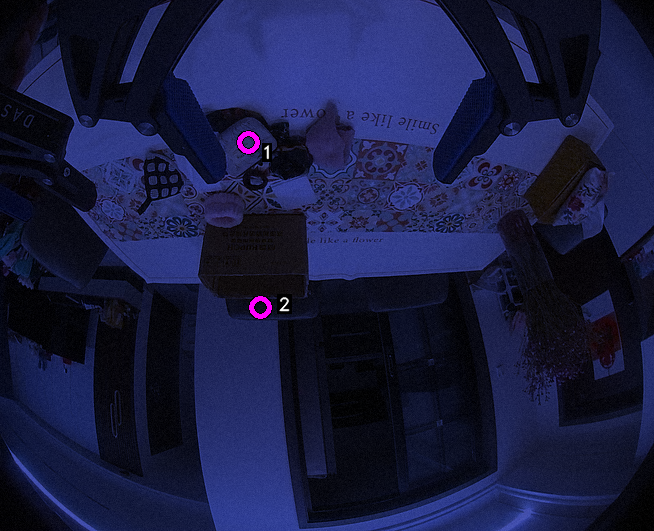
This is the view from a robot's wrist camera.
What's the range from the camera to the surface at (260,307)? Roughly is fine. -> 90 centimeters
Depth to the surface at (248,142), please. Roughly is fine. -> 34 centimeters
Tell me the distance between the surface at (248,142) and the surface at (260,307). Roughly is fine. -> 69 centimeters
